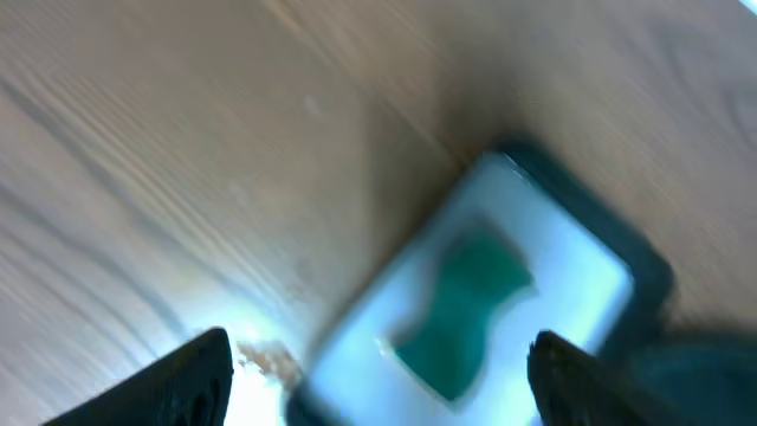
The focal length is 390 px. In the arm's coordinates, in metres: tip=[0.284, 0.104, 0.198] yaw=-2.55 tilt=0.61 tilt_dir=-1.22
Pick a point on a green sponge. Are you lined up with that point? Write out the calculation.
Green sponge: pixel (481, 276)
Where the gripper would land, going straight down: (335, 292)
Offset right in the picture ≈ 0.106 m
Offset up in the picture ≈ 0.014 m
Picture right, in the arm's axes = (cos(yaw), sin(yaw)) = (cos(-2.55), sin(-2.55)) = (-0.830, -0.558)
Picture up, in the arm's axes = (-sin(yaw), cos(yaw)) = (0.558, -0.830)
Move = offset right × picture right + offset up × picture up = 0.106 × (-0.830, -0.558) + 0.014 × (0.558, -0.830) = (-0.080, -0.071) m
New position = tip + move = (0.284, 0.104) + (-0.080, -0.071) = (0.204, 0.033) m
Length of the move = √((-0.080)² + (-0.071)²) = 0.107 m
Lined up (within 0.02 m)? 0.107 ≥ 0.02, so no
